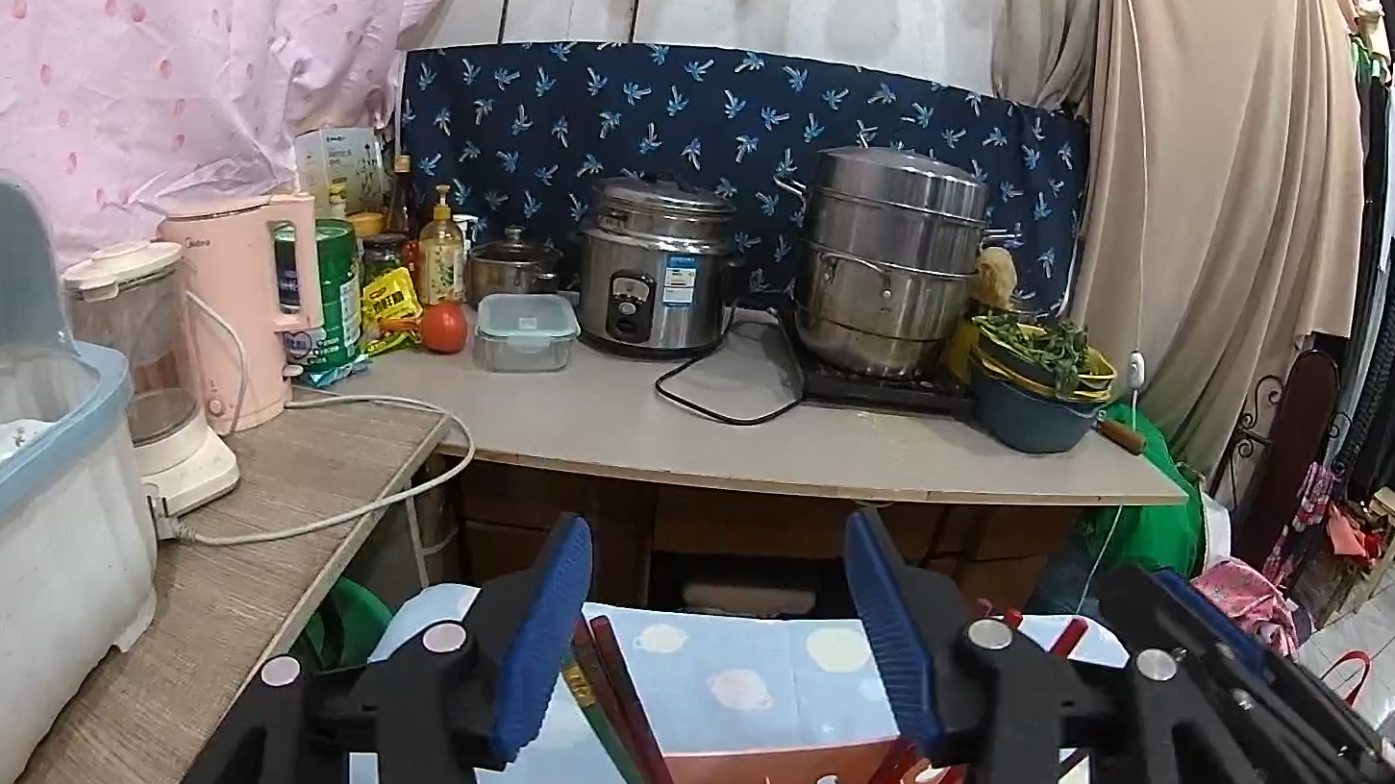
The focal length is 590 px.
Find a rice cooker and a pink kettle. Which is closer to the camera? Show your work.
Rice cooker: pixel (657, 238), depth ~ 85.8 cm
Pink kettle: pixel (224, 226), depth ~ 43.0 cm
Depths: 43.0 < 85.8
Answer: pink kettle
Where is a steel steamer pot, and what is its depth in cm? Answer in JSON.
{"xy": [892, 221], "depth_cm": 76.9}
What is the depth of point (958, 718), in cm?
6.4
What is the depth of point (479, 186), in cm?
111.4
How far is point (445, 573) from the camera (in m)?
0.767
